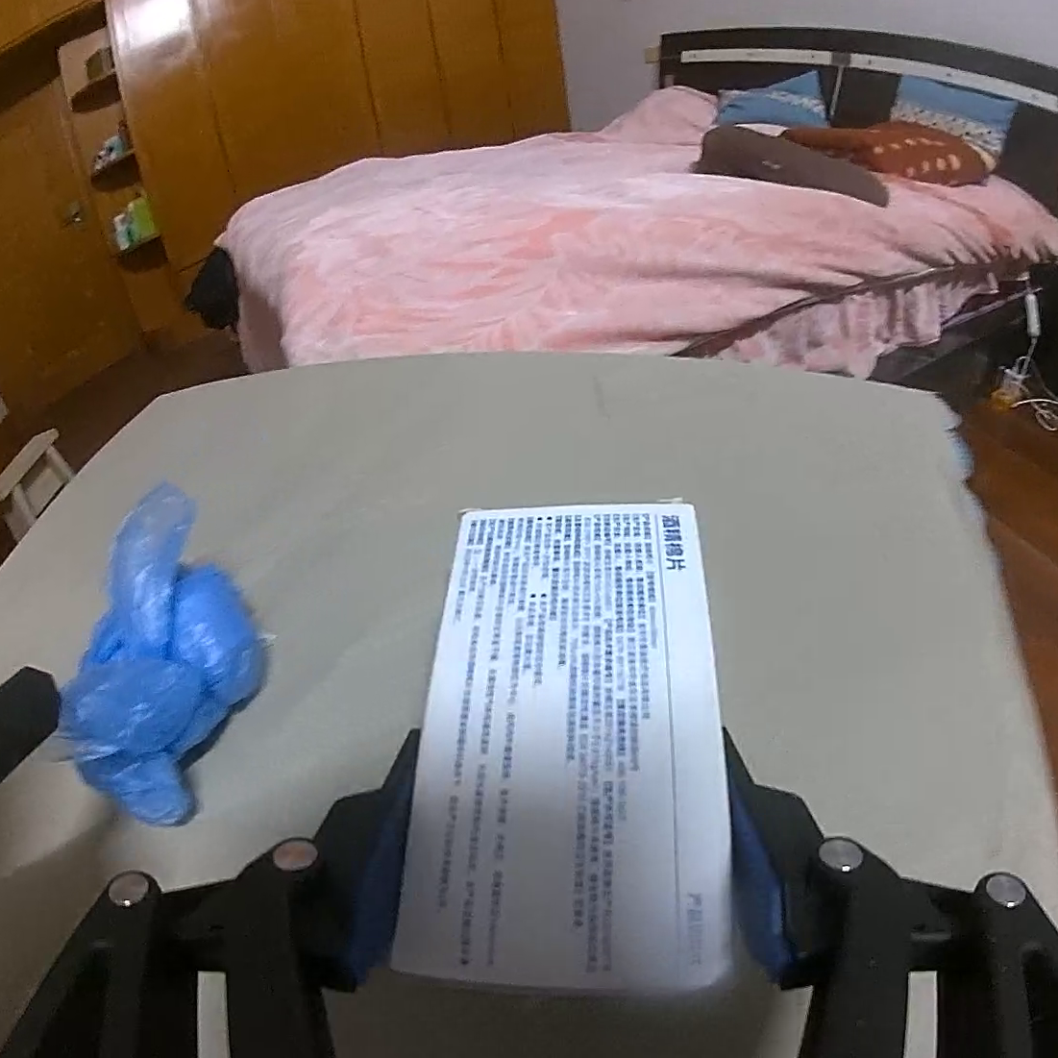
Input: Looking at this photo, what's the depth of the white printed box?
Output: Close to 9.9 cm.
Input: What's the grasp width for the white printed box?
Output: My estimate is 5.3 cm.
